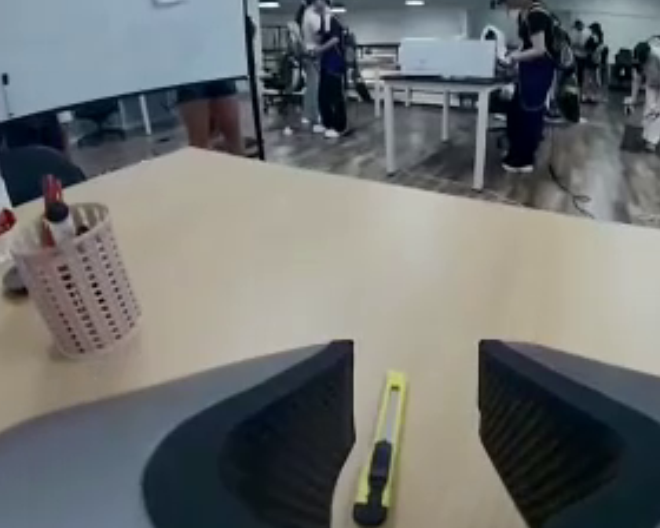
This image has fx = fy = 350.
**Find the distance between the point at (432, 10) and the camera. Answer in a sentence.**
From the viewpoint of this photo, the point at (432, 10) is 410.4 cm away.

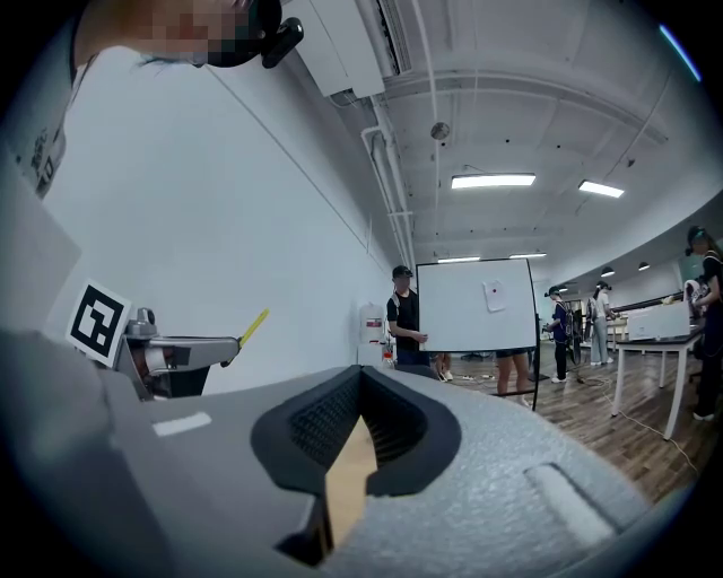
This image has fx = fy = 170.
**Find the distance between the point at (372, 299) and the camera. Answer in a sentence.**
From the viewpoint of this photo, the point at (372, 299) is 250.5 cm away.

